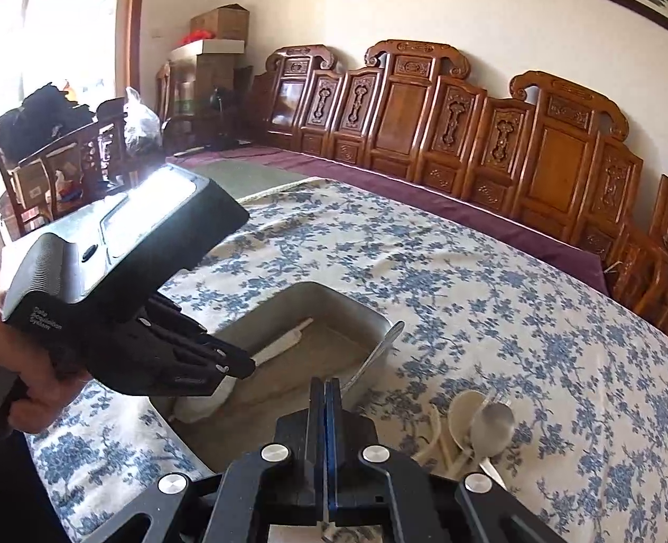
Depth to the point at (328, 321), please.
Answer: 0.360m
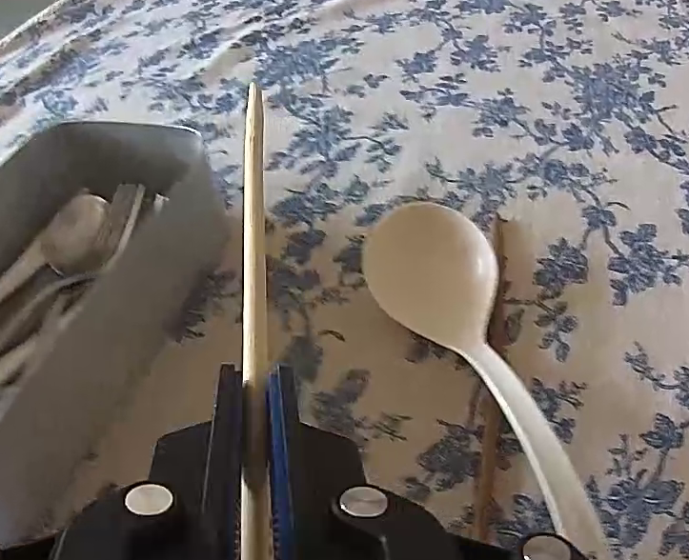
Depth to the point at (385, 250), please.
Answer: 0.244m
